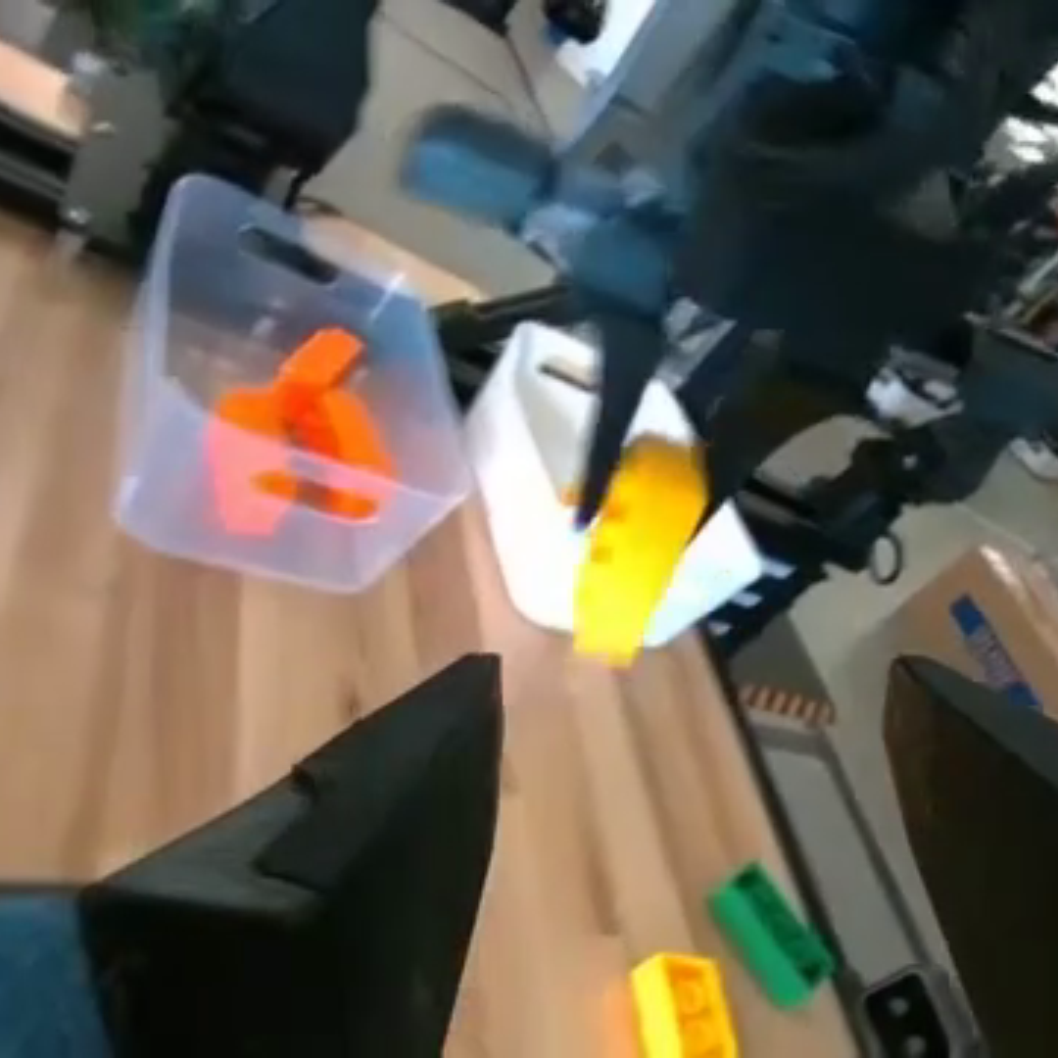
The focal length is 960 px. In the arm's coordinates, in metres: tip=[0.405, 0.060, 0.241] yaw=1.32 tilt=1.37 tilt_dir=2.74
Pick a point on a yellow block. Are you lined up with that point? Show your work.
Yellow block: pixel (683, 1012)
Spot straight below the gripper: below the picture
Error right in the picture ≈ 0.191 m
Error up in the picture ≈ 0.137 m
Picture right, in the arm's axes = (cos(yaw), sin(yaw)) = (cos(1.32), sin(1.32)) = (0.248, 0.969)
Picture up, in the arm's axes = (-sin(yaw), cos(yaw)) = (-0.969, 0.248)
Move = error right × picture right + error up × picture up = 0.191 × (0.248, 0.969) + 0.137 × (-0.969, 0.248) = (-0.085, 0.219) m
Goal = tip + move = (0.405, 0.060) + (-0.085, 0.219) = (0.320, 0.279) m
Length of the move = √((-0.085)² + 0.219²) = 0.235 m
Lined up (within 0.02 m)? 0.235 ≥ 0.02, so no
